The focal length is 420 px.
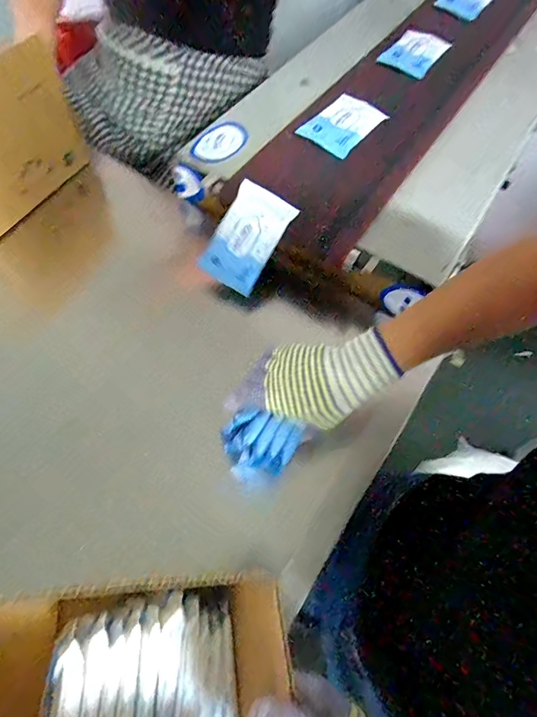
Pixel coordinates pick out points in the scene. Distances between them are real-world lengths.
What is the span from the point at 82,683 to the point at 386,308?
0.534 metres

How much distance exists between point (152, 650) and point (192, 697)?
0.045 meters

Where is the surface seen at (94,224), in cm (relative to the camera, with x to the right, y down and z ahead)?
(-31.9, -24.5, 77.9)

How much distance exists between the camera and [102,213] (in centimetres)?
79.2

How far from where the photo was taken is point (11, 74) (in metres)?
0.592

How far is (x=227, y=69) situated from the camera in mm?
854

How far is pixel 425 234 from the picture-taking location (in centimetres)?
60.8

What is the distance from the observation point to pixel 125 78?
84.7 cm

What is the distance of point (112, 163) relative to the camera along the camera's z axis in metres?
0.777

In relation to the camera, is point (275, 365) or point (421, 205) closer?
point (275, 365)

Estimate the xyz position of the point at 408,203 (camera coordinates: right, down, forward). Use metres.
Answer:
(0.193, -0.214, 0.585)

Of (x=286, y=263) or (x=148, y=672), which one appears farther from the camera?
(x=286, y=263)

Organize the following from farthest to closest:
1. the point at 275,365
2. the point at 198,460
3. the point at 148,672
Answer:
the point at 198,460 > the point at 275,365 > the point at 148,672

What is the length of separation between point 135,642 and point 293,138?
66.8cm

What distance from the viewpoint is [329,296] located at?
0.657m

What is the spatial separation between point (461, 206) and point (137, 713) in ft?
2.029

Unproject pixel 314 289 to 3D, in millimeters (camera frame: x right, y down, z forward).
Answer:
(72, -108, 662)

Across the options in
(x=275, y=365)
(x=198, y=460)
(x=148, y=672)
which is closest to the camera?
(x=148, y=672)

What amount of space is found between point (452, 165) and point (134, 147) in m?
0.674

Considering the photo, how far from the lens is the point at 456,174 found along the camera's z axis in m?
0.501

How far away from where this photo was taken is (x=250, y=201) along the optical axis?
1.882 feet

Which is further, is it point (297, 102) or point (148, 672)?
point (297, 102)

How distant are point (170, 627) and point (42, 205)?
0.664m
